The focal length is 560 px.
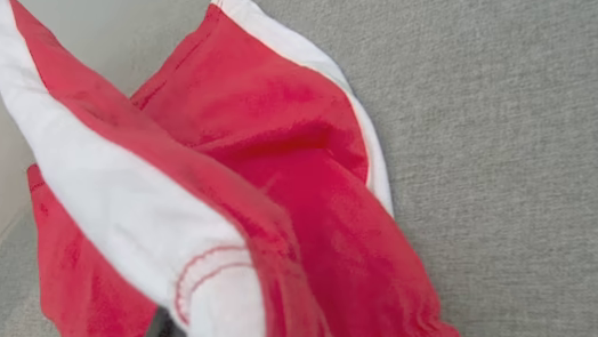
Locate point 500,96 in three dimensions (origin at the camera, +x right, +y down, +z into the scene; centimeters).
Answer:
(7.3, -2.6, 22.4)

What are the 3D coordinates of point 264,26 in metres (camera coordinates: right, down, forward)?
(-0.020, -0.076, 0.313)

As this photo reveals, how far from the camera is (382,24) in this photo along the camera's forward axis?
0.933 ft

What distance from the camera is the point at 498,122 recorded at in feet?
0.72

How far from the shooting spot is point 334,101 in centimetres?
24.7

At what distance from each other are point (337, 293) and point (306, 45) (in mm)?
144

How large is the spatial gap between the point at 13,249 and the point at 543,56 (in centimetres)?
34.1

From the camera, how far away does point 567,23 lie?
22.8 cm

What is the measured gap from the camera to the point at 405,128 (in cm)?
23.9

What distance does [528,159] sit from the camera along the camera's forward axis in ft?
0.67

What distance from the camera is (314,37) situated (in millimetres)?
308

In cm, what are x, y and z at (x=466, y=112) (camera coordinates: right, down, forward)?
(6.2, -2.1, 22.9)

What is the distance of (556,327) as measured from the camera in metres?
0.17

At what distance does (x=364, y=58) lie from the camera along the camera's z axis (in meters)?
0.28

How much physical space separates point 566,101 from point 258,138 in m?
0.11

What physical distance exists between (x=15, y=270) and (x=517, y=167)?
1.028 ft
